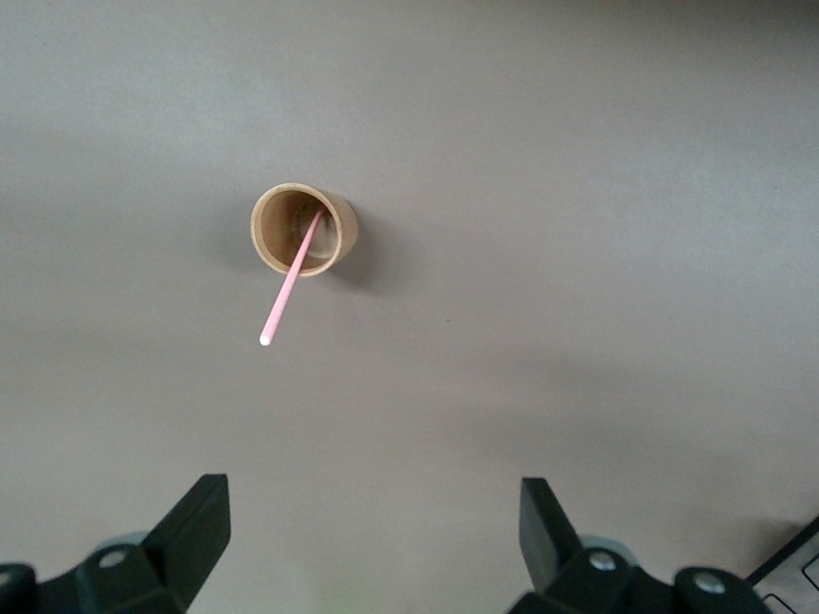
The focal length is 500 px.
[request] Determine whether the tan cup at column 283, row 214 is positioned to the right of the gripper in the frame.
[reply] no
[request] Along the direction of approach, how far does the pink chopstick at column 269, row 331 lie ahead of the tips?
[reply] approx. 0.230 metres
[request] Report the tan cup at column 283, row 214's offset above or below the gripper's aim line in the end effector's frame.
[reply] up by 0.116 metres
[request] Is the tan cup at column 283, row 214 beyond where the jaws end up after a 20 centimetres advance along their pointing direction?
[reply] yes
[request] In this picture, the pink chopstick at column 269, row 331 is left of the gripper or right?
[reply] left
